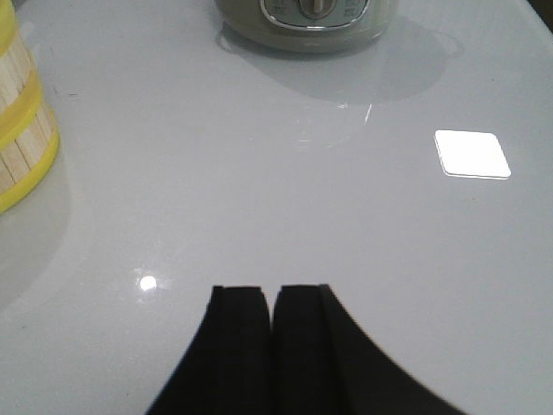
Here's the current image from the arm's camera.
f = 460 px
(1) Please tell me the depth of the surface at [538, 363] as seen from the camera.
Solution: 32.5 cm
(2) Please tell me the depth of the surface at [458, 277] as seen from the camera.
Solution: 36.8 cm
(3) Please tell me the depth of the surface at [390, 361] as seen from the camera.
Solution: 9.0 cm
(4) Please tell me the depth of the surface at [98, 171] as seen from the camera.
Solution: 42.8 cm
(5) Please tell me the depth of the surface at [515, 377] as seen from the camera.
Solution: 31.7 cm
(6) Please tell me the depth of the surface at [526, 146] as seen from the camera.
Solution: 48.2 cm
